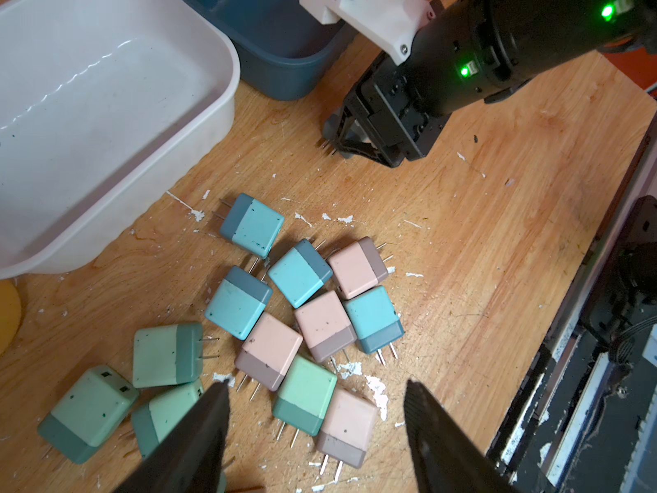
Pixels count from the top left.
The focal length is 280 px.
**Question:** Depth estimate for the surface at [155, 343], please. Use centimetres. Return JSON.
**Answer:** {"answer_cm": 20.7}

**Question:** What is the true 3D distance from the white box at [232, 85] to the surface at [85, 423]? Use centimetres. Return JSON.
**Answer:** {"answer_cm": 25.8}

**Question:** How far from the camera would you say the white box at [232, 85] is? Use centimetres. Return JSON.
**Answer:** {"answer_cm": 21.6}

